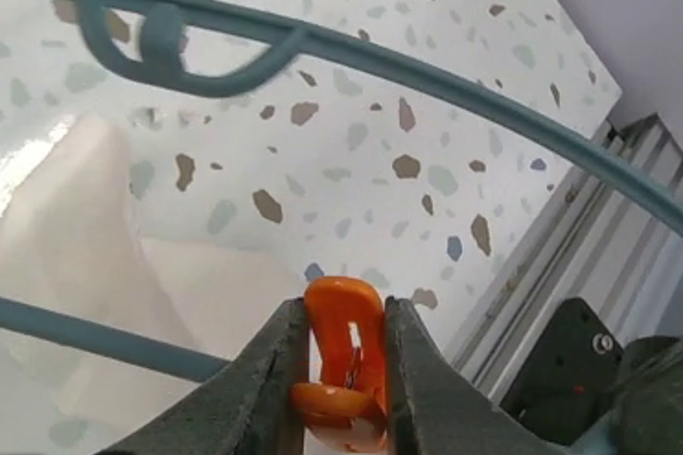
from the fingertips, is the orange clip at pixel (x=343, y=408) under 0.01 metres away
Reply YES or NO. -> NO
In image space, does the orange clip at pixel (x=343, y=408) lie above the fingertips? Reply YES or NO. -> NO
